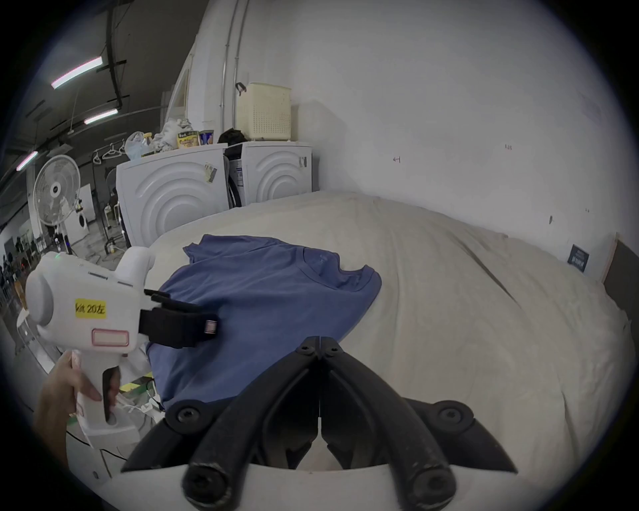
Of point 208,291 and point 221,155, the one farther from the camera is point 221,155.
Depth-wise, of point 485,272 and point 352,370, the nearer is point 352,370.
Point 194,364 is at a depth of 6.9 inches.
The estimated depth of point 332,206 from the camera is 32.3 inches.
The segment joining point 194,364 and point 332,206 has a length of 30.2 inches.
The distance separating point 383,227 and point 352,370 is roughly 22.7 inches.
